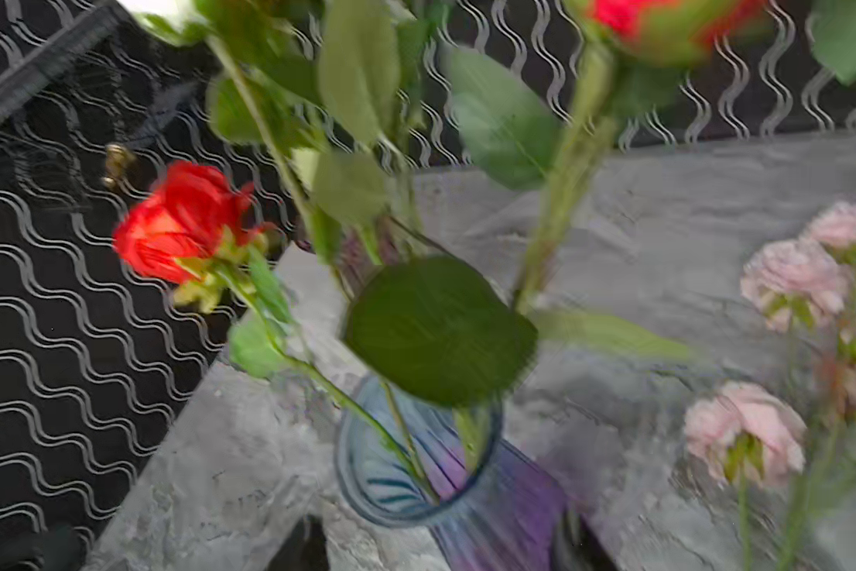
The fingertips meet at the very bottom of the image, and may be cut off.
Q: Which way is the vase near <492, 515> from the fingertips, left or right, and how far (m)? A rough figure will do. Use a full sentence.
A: The lateral move that lines the hand up with the vase near <492, 515> is 0.03 m to the right.
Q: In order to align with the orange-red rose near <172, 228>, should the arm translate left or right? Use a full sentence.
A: The orange-red rose near <172, 228> is positioned to the gripper's left.
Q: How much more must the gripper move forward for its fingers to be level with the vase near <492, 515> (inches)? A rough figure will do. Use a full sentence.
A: Measured along the approach axis, the fingertips are short of the vase near <492, 515> by 6 in.
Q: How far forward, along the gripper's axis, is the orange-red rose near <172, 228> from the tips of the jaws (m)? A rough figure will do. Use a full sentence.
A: Along the tool axis, the orange-red rose near <172, 228> sits beyond the tool tip by 0.19 m.
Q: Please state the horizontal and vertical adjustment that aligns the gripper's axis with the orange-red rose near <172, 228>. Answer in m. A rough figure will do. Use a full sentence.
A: The gripper should go 0.15 m to the left and 0.03 m down.
